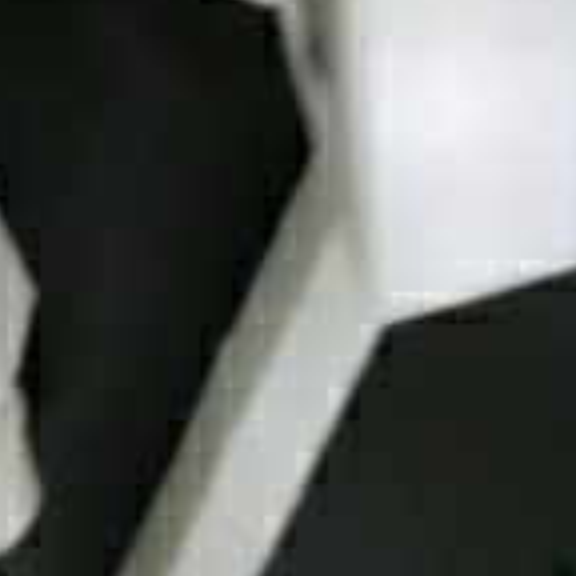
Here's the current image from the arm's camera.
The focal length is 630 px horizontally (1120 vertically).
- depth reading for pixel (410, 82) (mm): 88
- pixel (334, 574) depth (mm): 223
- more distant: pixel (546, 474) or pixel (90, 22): pixel (546, 474)
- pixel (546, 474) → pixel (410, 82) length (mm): 165
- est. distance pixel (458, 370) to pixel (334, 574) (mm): 58
